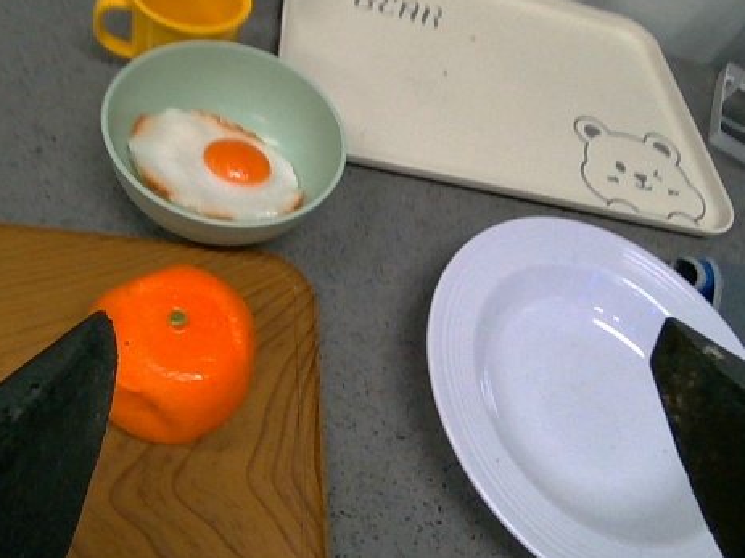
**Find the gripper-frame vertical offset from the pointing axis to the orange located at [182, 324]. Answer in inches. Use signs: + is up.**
-3.8

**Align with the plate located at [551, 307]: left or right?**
right

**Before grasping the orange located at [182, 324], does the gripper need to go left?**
Yes

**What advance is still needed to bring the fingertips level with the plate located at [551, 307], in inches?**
9.4

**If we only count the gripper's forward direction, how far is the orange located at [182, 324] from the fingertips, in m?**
0.122

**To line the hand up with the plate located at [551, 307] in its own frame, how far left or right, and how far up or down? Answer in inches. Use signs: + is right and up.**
(5.3, -7.0)

